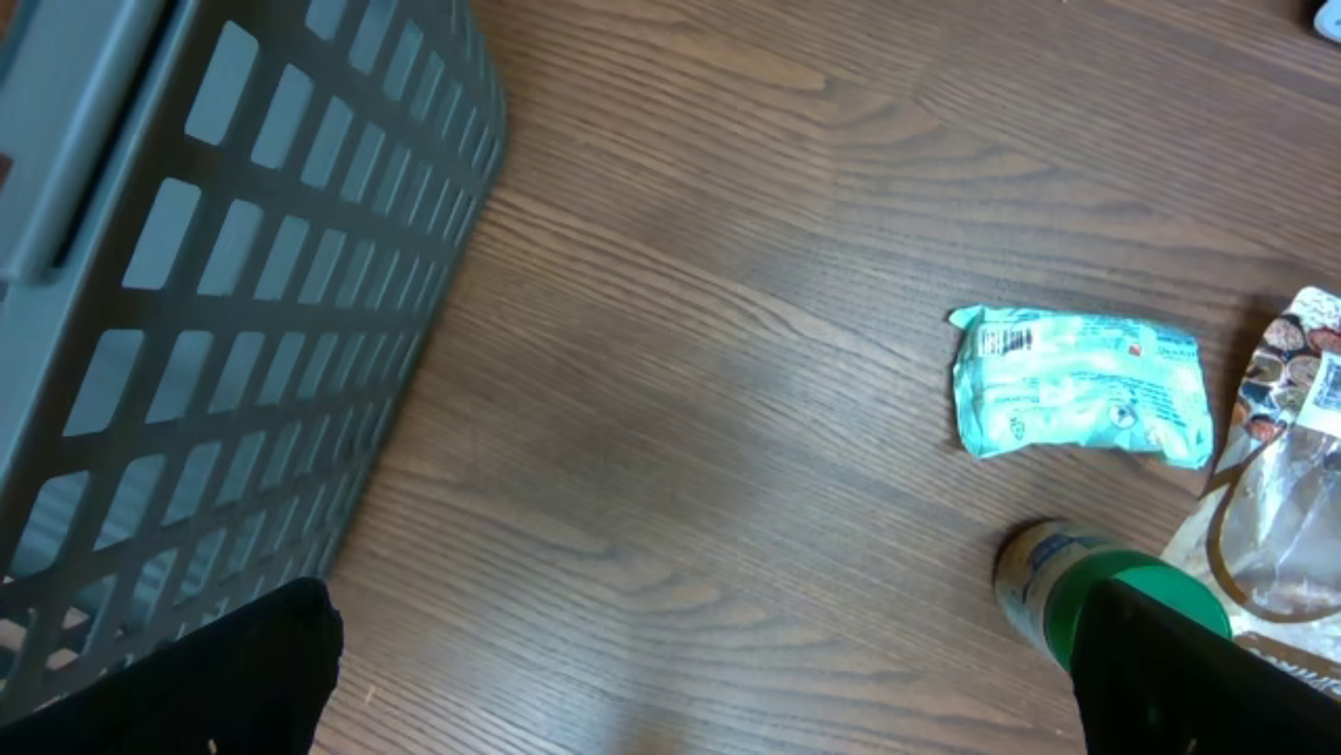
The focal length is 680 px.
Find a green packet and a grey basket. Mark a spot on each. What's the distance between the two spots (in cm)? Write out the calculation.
Green packet: pixel (1069, 378), depth ≈ 33.9 cm
Grey basket: pixel (212, 336), depth ≈ 18.1 cm
Difference in the image plane ≈ 32.2 cm
Depth difference = 33.9 - 18.1 = 15.8 cm
Straight-line distance = √(difference in the image plane² + depth difference²) = √(32.2² + 15.8²) = 35.9 cm
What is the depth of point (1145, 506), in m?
0.366
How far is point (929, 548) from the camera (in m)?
0.375
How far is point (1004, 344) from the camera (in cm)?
34.7
